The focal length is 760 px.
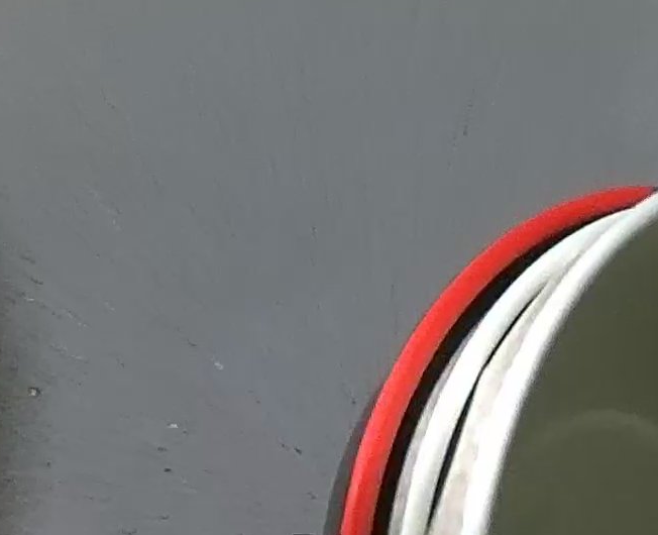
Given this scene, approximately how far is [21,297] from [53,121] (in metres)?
0.062

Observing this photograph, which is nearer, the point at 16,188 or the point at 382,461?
the point at 382,461

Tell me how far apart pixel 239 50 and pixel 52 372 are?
133 mm

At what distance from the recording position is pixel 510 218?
275mm

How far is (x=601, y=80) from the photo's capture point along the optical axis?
32.1 centimetres

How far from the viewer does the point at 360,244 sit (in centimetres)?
25.2

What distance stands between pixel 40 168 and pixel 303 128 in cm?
9.1

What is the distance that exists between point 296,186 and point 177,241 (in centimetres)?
4.5

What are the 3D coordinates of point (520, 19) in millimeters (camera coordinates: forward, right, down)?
(319, 83, -113)

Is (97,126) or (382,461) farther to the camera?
(97,126)

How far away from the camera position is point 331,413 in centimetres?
22.7

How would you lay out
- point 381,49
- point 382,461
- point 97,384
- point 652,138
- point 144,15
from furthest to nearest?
point 652,138 > point 381,49 > point 144,15 > point 97,384 > point 382,461

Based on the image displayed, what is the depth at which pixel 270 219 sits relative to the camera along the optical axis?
24.6cm

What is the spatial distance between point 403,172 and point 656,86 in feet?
0.509

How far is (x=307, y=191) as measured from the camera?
10.00 inches

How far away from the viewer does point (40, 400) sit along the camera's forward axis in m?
0.204

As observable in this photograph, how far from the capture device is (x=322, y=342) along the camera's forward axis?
23.5 centimetres

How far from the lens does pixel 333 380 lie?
231mm

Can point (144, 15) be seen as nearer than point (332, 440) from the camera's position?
No

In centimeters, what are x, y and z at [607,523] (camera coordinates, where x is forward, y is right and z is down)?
(16.7, 6.8, 6.1)

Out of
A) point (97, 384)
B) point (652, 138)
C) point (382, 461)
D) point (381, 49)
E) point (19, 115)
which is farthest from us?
point (652, 138)

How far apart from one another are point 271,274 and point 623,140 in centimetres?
17.3

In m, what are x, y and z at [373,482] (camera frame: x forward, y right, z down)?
(0.121, 0.007, 0.035)
